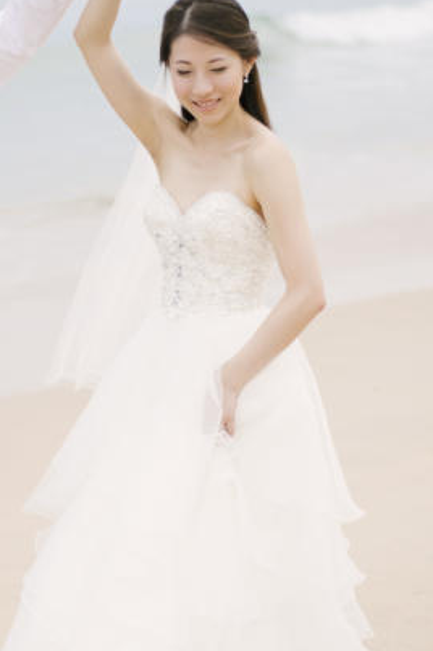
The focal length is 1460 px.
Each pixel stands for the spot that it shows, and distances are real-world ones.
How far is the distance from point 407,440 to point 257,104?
8.22 feet

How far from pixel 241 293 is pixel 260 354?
0.20 m

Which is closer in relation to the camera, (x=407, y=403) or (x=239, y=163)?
(x=239, y=163)

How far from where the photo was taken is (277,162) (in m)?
3.01

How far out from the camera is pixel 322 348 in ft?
22.0

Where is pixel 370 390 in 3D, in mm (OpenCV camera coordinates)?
(637, 267, 6092)

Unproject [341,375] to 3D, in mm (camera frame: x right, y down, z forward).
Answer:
(535, 214, 6296)

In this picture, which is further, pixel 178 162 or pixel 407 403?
pixel 407 403

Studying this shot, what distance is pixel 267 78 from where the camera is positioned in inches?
730

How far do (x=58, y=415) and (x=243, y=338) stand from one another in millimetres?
3091

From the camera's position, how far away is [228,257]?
10.1 ft

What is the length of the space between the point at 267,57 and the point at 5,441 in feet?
49.9

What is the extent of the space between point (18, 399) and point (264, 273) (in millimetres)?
3344

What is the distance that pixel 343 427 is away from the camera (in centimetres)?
563

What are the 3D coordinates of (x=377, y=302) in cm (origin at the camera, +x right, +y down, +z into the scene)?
(83, -12, 760)

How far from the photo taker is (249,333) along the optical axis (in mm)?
3085

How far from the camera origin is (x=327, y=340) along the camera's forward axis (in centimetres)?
688

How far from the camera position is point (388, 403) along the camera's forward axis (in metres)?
5.91

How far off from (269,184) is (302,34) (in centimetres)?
1977

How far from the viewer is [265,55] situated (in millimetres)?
20238
